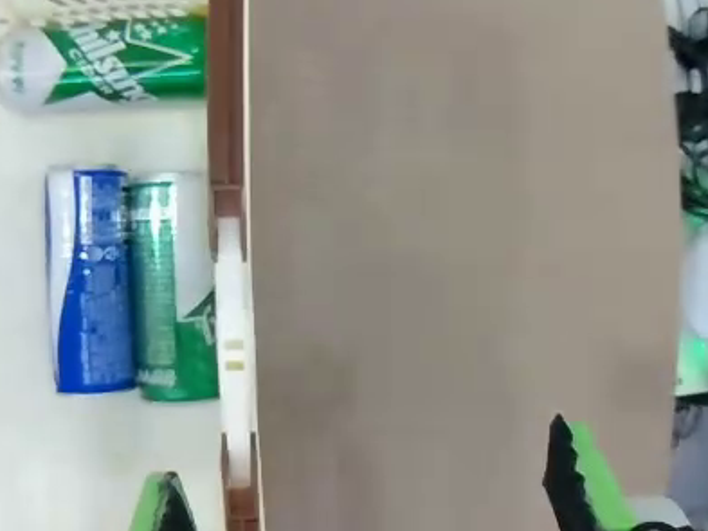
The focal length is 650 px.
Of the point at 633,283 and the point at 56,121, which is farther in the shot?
the point at 633,283

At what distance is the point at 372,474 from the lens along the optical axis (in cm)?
43.8

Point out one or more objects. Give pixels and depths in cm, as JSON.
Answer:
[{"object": "green can", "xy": [172, 287], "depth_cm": 36.0}, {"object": "blue can", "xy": [90, 279], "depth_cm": 34.6}, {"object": "Shopping basket", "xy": [227, 24], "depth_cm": 20.9}]

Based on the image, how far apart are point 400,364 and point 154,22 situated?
0.889ft

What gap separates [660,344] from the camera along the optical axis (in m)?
0.476

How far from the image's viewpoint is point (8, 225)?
381mm

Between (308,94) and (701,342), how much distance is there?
0.508 m

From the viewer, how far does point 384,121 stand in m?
0.426

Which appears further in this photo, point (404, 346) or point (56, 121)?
point (404, 346)

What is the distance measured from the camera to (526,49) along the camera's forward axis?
17.49 inches

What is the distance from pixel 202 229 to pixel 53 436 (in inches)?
6.97

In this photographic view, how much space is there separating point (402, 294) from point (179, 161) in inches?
6.72

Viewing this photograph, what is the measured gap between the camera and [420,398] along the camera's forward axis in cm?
44.2

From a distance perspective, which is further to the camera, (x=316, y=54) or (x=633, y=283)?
(x=633, y=283)

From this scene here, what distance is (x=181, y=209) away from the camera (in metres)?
0.361

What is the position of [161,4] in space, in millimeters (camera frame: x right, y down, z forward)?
(-111, -152, 346)

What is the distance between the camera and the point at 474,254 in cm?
44.3

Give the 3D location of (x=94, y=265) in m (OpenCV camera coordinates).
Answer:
(-0.146, -0.001, 0.347)
